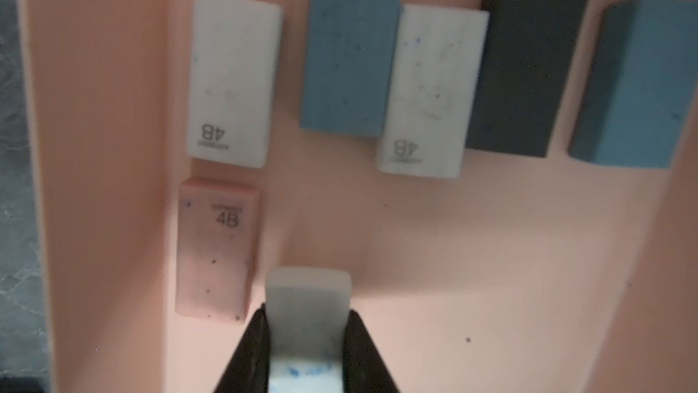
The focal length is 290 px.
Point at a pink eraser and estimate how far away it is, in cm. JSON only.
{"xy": [217, 249], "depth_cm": 10.0}
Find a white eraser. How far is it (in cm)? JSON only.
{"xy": [308, 340], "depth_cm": 8.5}
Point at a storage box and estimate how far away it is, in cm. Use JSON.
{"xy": [473, 256], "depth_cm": 10.8}
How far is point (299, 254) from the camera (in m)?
0.109
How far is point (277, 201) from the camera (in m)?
0.104
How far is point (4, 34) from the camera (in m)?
0.096
